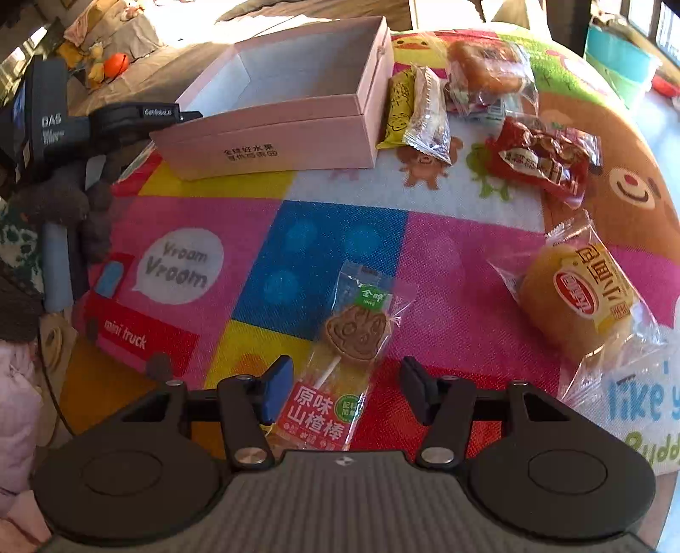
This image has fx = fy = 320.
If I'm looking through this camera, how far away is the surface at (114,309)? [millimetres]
223
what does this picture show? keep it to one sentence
it shows a gripper's view of packaged snacks and a pink box on a bright, cartoon-patterned mat.
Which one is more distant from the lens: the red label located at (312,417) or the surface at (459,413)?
red label located at (312,417)
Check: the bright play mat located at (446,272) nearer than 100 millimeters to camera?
No.
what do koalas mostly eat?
koalas mostly eat eucalyptus leaves.
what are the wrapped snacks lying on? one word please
mat
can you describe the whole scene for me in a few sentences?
a black robot gripper is reaching over a colorful, cartoon-printed mat with several wrapped snacks spread on it. a pink open box sits toward the back, and another gripper marked da5 is by its edge on the left. sunlight falls on the cluttered area in the background.
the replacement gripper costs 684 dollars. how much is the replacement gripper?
the replacement gripper costs 684 dollars.
